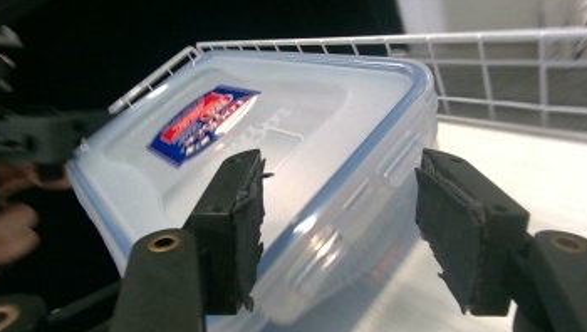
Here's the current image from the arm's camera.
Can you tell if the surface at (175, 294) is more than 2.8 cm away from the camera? yes
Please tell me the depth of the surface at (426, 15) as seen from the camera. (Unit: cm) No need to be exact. 167 cm
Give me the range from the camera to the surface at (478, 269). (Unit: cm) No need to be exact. 7 cm
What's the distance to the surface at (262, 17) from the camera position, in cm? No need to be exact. 148 cm
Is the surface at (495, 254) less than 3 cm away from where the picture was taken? no
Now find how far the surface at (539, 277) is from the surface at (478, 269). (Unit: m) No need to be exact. 0.01 m
